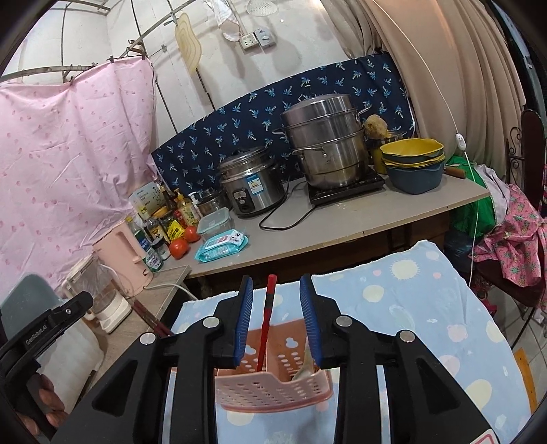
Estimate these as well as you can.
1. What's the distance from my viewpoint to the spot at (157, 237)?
91.4 centimetres
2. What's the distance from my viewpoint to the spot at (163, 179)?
117.2 centimetres
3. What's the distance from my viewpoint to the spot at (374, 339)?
6.8 centimetres
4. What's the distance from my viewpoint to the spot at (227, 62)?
89.1 centimetres
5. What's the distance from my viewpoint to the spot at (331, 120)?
60.5 centimetres
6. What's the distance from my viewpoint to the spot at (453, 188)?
51.3 centimetres
